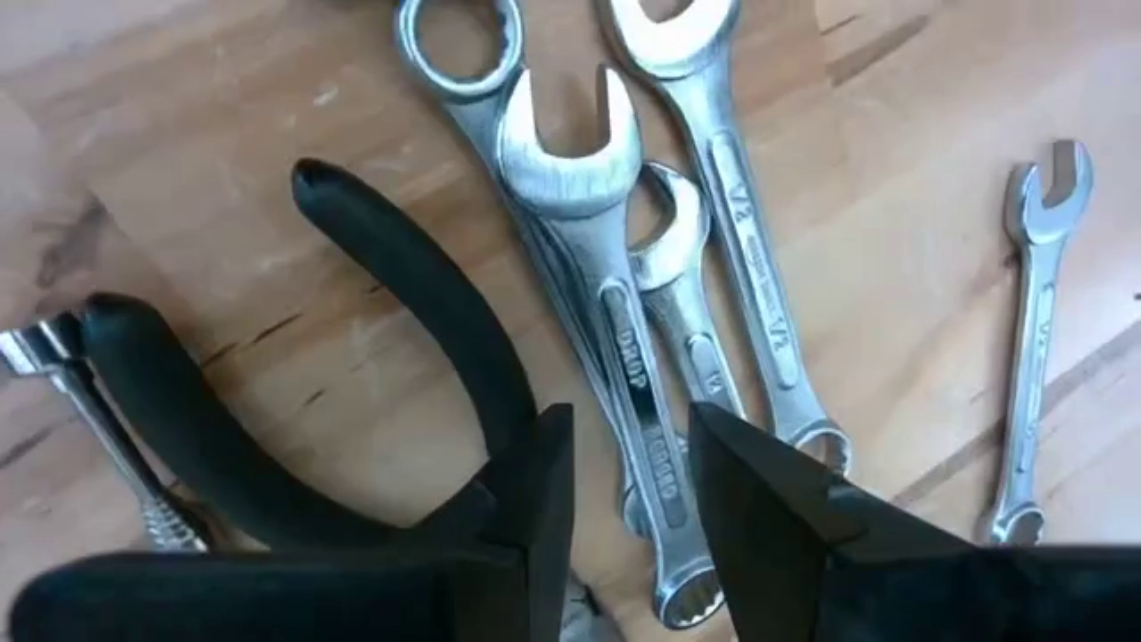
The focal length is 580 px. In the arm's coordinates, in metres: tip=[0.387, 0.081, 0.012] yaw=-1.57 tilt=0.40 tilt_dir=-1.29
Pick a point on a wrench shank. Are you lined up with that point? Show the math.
Wrench shank: pixel (646, 448)
Going straight down, the gripper lands at: (609, 407)
Gap right in the image ~ 0.009 m
Gap up in the image ~ -0.011 m
Image right, in the arm's axes = (cos(yaw), sin(yaw)) = (cos(-1.57), sin(-1.57)) = (0.001, -1.000)
Image up, in the arm's axes = (-sin(yaw), cos(yaw)) = (1.000, 0.001)
Move = gap right * image right + gap up * image up = 0.009 * (0.001, -1.000) + (-0.011) * (1.000, 0.001) = (-0.011, -0.009) m
Goal = tip + move = (0.387, 0.081) + (-0.011, -0.009) = (0.376, 0.072) m
Distance to move = sqrt((-0.011)**2 + (-0.009)**2) = 0.014 m
Lined up (within 0.02 m)? 0.014 < 0.02, so yes
